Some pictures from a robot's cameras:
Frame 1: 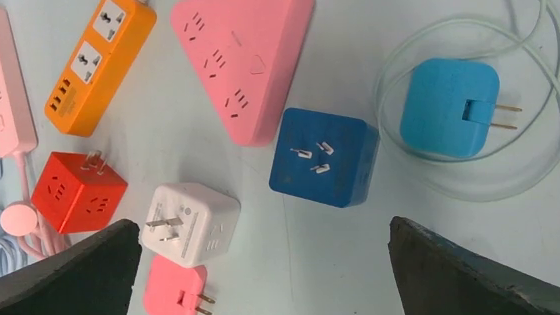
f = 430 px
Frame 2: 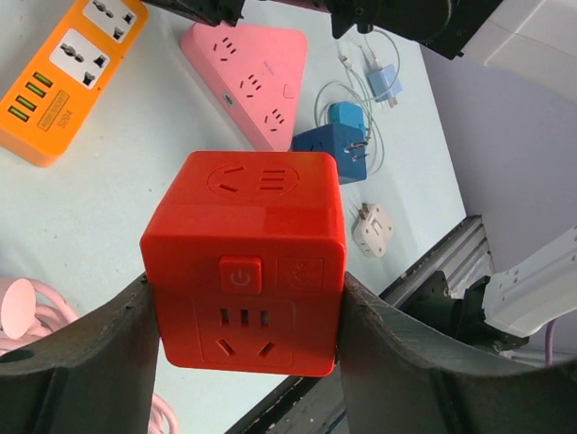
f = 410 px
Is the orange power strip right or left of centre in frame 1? Left
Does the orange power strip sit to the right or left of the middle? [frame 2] Left
